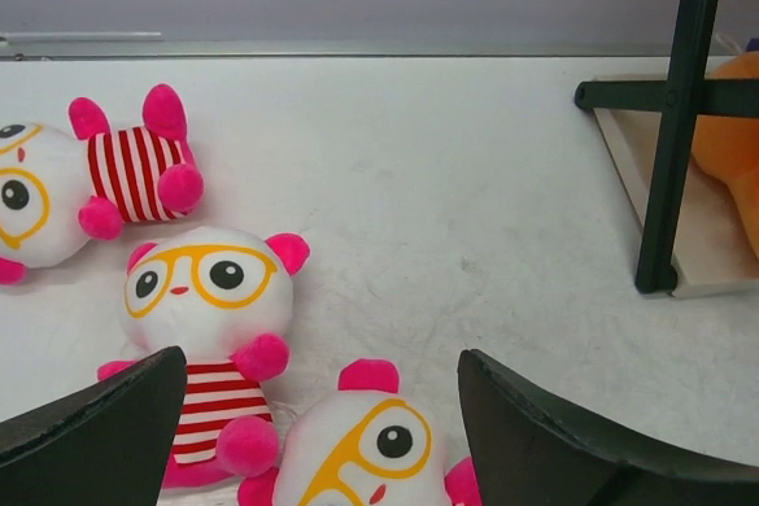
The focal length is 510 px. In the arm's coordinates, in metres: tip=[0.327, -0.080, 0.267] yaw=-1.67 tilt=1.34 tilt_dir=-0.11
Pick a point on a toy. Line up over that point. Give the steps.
Toy: pixel (42, 191)
Going straight down, the gripper lands at: (316, 455)
Error right in the picture ≈ -0.210 m
Error up in the picture ≈ 0.182 m
Picture right, in the arm's axes = (cos(yaw), sin(yaw)) = (cos(-1.67), sin(-1.67)) = (-0.099, -0.995)
Picture up, in the arm's axes = (-sin(yaw), cos(yaw)) = (0.995, -0.099)
Move = error right × picture right + error up × picture up = -0.210 × (-0.099, -0.995) + 0.182 × (0.995, -0.099) = (0.202, 0.191) m
Goal = tip + move = (0.327, -0.080) + (0.202, 0.191) = (0.529, 0.111) m
Distance to move = √(0.202² + 0.191²) = 0.278 m
Lined up before moving (within 0.02 m)? 0.278 ≥ 0.02, so no
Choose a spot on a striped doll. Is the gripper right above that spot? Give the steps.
Striped doll: pixel (206, 291)
Going straight down, the gripper lands at: (316, 455)
Error right in the picture ≈ -0.075 m
Error up in the picture ≈ 0.099 m
Picture right, in the arm's axes = (cos(yaw), sin(yaw)) = (cos(-1.67), sin(-1.67)) = (-0.099, -0.995)
Picture up, in the arm's axes = (-sin(yaw), cos(yaw)) = (0.995, -0.099)
Move = error right × picture right + error up × picture up = -0.075 × (-0.099, -0.995) + 0.099 × (0.995, -0.099) = (0.106, 0.065) m
Goal = tip + move = (0.327, -0.080) + (0.106, 0.065) = (0.433, -0.015) m
Distance to move = √(0.106² + 0.065²) = 0.124 m
Lined up (within 0.02 m)? 0.124 ≥ 0.02, so no
